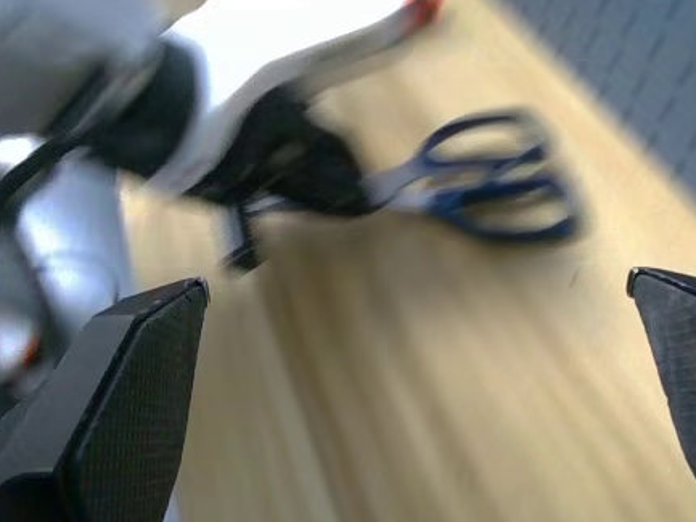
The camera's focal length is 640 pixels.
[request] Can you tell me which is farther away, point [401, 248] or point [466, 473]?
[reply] Point [401, 248].
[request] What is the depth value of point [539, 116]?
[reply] 14.7 inches.
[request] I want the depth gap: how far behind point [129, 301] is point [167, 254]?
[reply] 8.5 inches.
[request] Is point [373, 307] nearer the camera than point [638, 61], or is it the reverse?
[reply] Point [373, 307].
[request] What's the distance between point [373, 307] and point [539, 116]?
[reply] 6.7 inches.
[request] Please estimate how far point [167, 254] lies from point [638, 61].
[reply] 11.1 inches.
